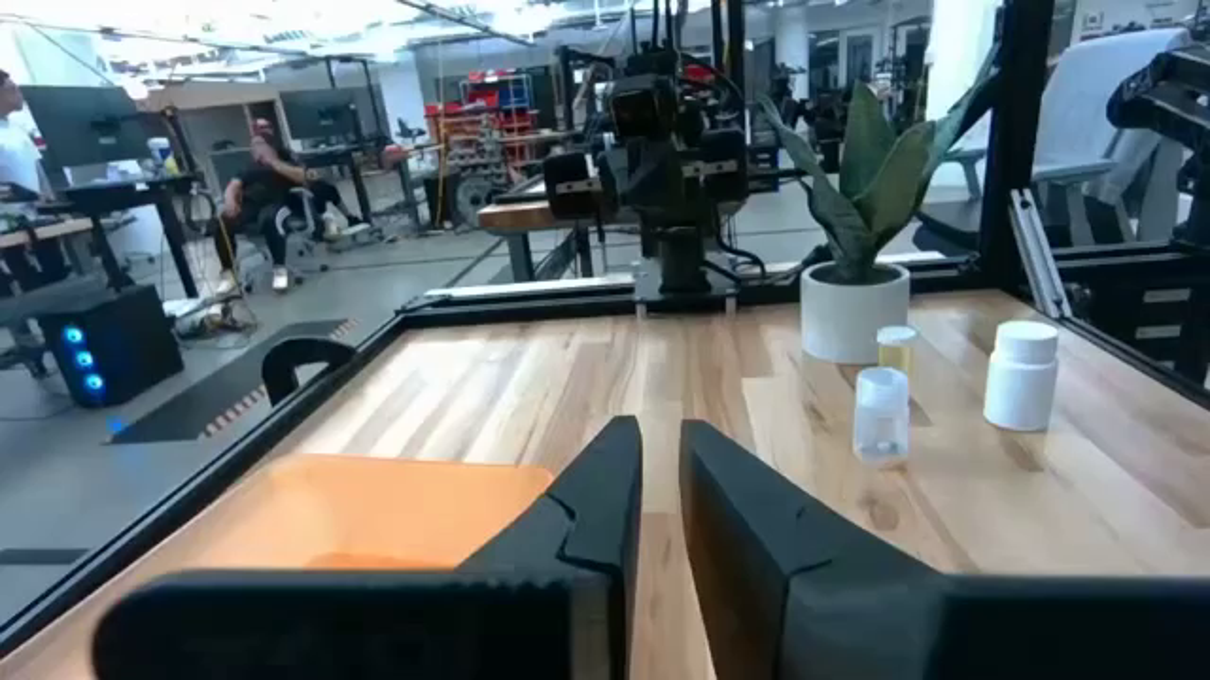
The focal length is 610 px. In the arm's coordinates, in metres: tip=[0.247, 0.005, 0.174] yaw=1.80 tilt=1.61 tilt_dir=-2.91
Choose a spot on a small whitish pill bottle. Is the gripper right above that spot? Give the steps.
Small whitish pill bottle: pixel (883, 397)
Where the gripper would land: below the picture
Gap right in the picture ≈ 0.154 m
Gap up in the picture ≈ 0.274 m
Picture right, in the arm's axes = (cos(yaw), sin(yaw)) = (cos(1.80), sin(1.80)) = (-0.227, 0.974)
Picture up, in the arm's axes = (-sin(yaw), cos(yaw)) = (-0.974, -0.227)
Move = gap right · picture right + gap up · picture up = 0.154 · (-0.227, 0.974) + 0.274 · (-0.974, -0.227) = (-0.302, 0.088) m
Goal = tip + move = (0.247, 0.005) + (-0.302, 0.088) = (-0.055, 0.093) m
Length of the move = √((-0.302)² + 0.088²) = 0.315 m
Lined up (within 0.02 m)? 0.315 ≥ 0.02, so no
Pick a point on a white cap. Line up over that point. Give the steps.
White cap: pixel (1027, 339)
Where the gripper would land: below the picture
Gap right in the picture ≈ 0.260 m
Gap up in the picture ≈ 0.295 m
Picture right, in the arm's axes = (cos(yaw), sin(yaw)) = (cos(1.80), sin(1.80)) = (-0.227, 0.974)
Picture up, in the arm's axes = (-sin(yaw), cos(yaw)) = (-0.974, -0.227)
Move = gap right · picture right + gap up · picture up = 0.260 · (-0.227, 0.974) + 0.295 · (-0.974, -0.227) = (-0.346, 0.186) m
Goal = tip + move = (0.247, 0.005) + (-0.346, 0.186) = (-0.099, 0.191) m
Length of the move = √((-0.346)² + 0.186²) = 0.393 m
Already lined up (within 0.02 m)? 0.393 ≥ 0.02, so no
